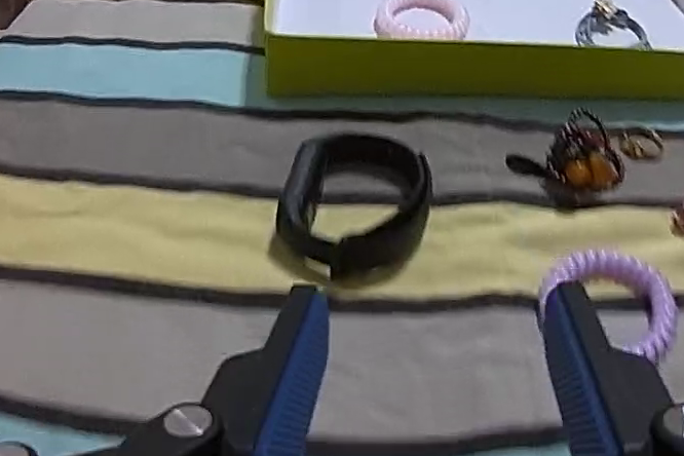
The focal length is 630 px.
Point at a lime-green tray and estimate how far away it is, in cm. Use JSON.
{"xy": [301, 65], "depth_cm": 27.7}
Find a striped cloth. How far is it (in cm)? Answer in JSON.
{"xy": [68, 259], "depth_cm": 19.7}
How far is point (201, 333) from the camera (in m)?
0.186
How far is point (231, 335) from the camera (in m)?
0.187
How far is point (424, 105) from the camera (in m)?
0.293
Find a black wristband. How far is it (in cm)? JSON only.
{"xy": [392, 240], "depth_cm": 21.5}
